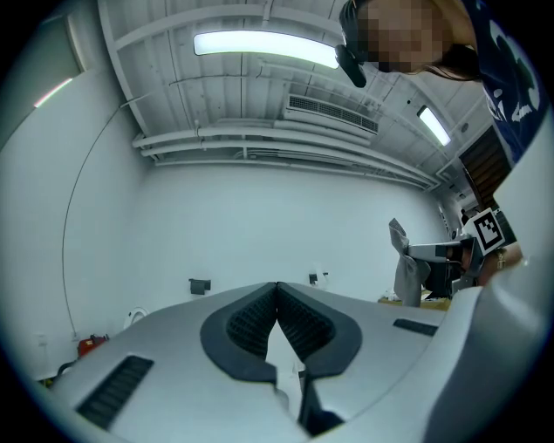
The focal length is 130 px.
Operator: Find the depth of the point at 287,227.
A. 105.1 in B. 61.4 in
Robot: B
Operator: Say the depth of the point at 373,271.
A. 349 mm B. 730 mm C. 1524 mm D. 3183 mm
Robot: C
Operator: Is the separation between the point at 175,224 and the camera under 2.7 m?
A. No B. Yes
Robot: B
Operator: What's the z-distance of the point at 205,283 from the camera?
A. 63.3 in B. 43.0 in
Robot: B
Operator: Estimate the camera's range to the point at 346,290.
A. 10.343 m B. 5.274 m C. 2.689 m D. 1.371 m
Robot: D
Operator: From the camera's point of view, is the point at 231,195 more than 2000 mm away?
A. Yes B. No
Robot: B
